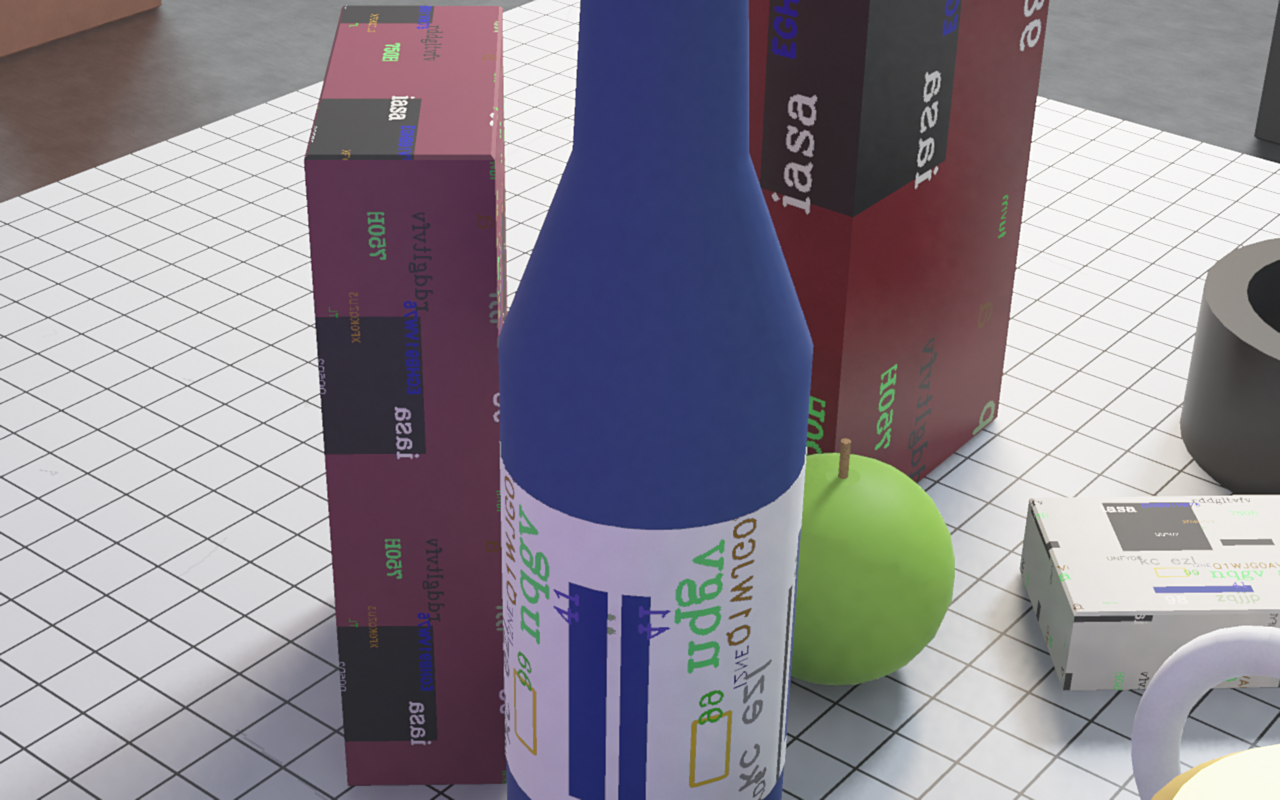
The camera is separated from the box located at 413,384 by 42.8 cm.
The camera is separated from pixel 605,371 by 36.2 cm.
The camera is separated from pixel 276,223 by 74.9 cm.
